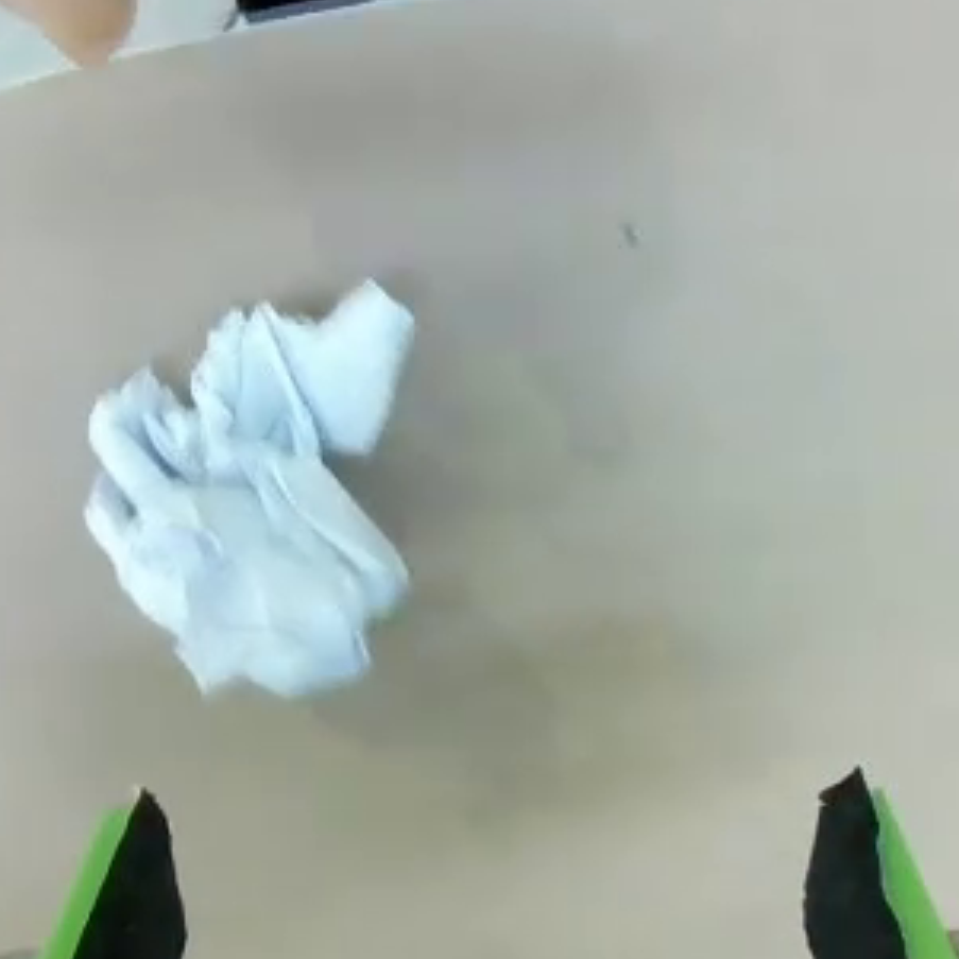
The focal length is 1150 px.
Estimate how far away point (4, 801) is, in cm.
20.2
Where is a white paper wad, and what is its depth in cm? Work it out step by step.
Pixel: (243, 508)
Edges: (245, 682), (249, 310)
Size in the image = sqrt((249 - 245)^2 + (682 - 310)^2) = 372 px
True size: about 5.7 cm
Depth = focal length * true size / size in the image = 1150 * 5.7 / 372 = 17.6 cm
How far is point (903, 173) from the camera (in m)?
0.190
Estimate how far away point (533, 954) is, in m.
0.210
